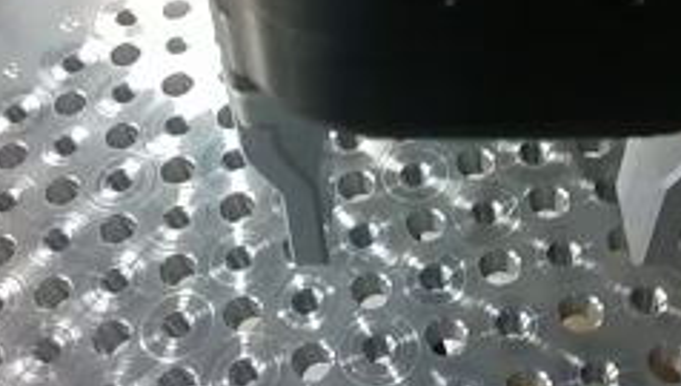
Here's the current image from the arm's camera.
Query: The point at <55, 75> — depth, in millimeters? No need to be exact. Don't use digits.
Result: two hundred forty millimetres
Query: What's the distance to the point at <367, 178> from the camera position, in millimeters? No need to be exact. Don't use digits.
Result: two hundred three millimetres
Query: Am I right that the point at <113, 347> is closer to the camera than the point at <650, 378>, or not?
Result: nope
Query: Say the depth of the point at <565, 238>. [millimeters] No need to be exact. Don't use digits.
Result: one hundred eighty-five millimetres
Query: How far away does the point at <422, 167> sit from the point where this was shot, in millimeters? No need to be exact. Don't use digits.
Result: two hundred three millimetres
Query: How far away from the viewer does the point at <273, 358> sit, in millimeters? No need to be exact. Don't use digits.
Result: one hundred eighty-two millimetres
